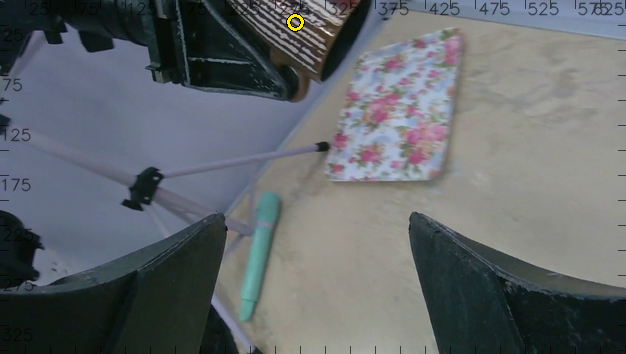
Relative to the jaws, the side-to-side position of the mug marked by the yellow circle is 0.012 m left.
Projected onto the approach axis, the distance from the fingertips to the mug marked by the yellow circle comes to 0.118 m.
